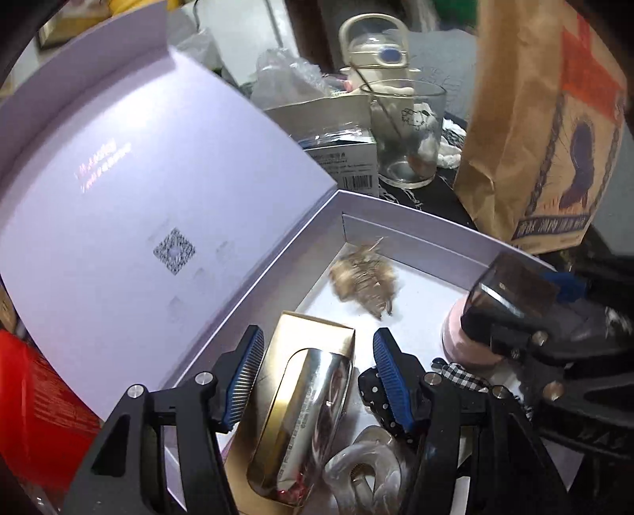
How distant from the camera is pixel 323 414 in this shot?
0.297 feet

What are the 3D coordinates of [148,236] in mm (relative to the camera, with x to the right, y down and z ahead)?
(-90, -17, 107)

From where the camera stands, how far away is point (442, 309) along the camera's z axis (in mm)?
156

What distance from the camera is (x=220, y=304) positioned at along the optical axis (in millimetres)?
122

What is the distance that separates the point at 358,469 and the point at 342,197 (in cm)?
16.8

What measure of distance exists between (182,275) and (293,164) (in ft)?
0.33

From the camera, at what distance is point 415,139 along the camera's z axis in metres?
0.21

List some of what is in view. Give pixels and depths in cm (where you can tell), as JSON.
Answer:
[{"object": "silvery window", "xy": [305, 416]}, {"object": "smoky clear rectangular case", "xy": [511, 289]}, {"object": "white box", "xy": [416, 222], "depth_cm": 14.9}, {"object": "brown paper bag", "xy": [535, 119]}, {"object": "spoon", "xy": [385, 108], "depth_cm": 19.8}, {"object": "kettle", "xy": [377, 44]}]

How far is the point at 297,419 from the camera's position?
87 mm

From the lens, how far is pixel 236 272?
12.8 centimetres

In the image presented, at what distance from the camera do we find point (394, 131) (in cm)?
21.9

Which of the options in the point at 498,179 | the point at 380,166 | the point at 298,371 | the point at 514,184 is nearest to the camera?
the point at 298,371

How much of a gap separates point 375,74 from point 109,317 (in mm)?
341

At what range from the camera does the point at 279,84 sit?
0.21 metres

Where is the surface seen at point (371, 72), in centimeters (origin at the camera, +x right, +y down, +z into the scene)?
(6.8, -23.8, 21.9)

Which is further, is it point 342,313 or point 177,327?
point 342,313

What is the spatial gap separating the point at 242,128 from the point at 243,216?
0.07 meters
